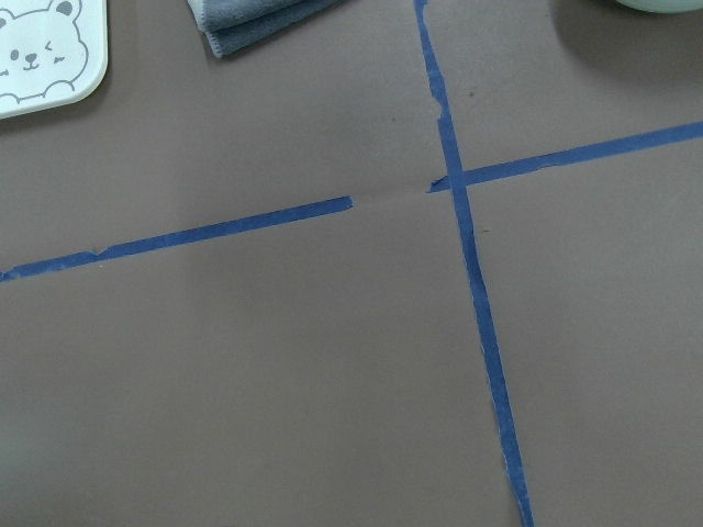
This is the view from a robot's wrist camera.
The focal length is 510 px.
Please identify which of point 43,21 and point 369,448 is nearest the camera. point 369,448
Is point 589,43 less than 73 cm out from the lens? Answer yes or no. yes
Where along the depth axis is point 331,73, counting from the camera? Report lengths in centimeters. 36.8 cm
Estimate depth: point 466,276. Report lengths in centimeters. 33.1 cm
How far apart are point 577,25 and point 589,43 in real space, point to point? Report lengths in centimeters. 1.5 cm
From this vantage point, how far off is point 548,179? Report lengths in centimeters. 33.1 cm
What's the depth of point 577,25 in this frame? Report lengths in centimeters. 34.3 cm
